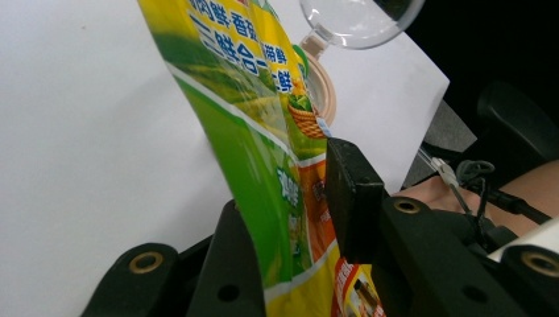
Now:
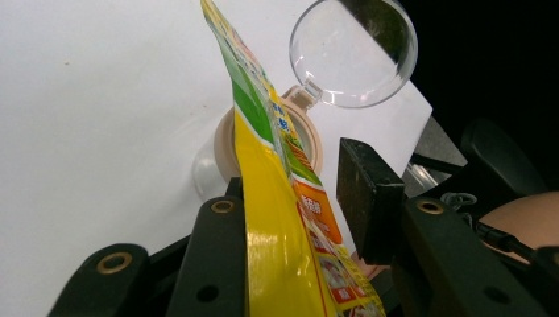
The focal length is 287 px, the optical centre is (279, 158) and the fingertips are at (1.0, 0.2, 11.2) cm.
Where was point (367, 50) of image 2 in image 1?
out of view
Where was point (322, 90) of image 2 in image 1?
[331, 33]
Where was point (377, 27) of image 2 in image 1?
out of view
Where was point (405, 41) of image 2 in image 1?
out of view
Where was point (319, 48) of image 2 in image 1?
out of view
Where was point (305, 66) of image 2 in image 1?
[314, 6]
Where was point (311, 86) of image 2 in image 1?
[321, 30]
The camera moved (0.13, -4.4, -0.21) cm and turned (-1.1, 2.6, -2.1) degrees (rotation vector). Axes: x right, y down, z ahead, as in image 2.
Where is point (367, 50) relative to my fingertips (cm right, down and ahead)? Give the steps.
In image 1: out of view, so can't triangulate
Depth ≈ 18.4 cm
Right of the camera = (x − centre x) × depth / focal length = (367 − 279) × 18.4 / 287 = 5.6 cm
Down from the camera = (y − centre y) × depth / focal length = (50 − 158) × 18.4 / 287 = -6.9 cm
From the fingertips = (right, down, depth) − fingertips = (5.6, -6.9, 18.4) − (1.0, 0.2, 11.2) = (4.6, -7.1, 7.2) cm
Is that point where the fingertips would close? no
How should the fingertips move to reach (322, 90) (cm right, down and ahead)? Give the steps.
In image 1: (331, 33)
Lens distortion: small
Without the rotation = (331, 33) rotated by (1.1, -2.6, 2.1) degrees = (323, 29)
Disparity in y = 29 − 90 = -61 px
Pixels from centre = 29 − 158 = -129 px
Depth = (focal length × move down − pixels from centre × move ahead) / disparity = (287 × (-4.4) − (-129) × (-0.21)) / (-61) = (-1262.8 − 27.09) / (-61) = -1289.89 / (-61) = 21.1 cm
Right of the camera = (x − centre x) × depth / focal length = (322 − 279) × 21.1 / 287 = 3.2 cm
Down from the camera = (y − centre y) × depth / focal length = (90 − 158) × 21.1 / 287 = -5.0 cm
From the fingertips = (right, down, depth) − fingertips = (3.2, -5.0, 21.1) − (1.0, 0.2, 11.2) = (2.2, -5.2, 9.9) cm
Is that point where the fingertips would close? no
